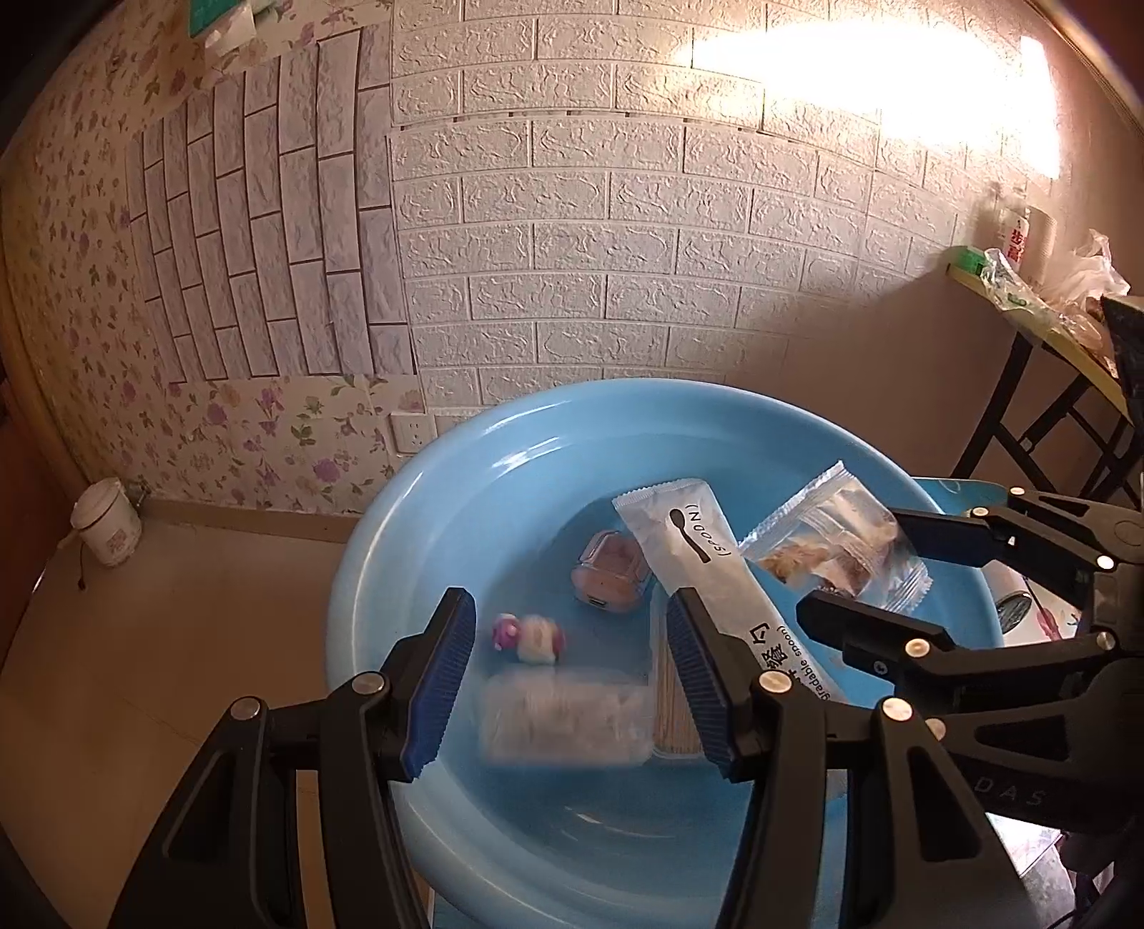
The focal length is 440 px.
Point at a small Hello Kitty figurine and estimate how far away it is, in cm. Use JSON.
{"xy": [538, 640], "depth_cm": 19.5}
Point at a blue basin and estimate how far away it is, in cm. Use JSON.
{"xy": [494, 511], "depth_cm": 20.6}
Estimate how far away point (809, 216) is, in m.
0.478
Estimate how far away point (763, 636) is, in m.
0.157
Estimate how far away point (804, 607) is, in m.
0.125
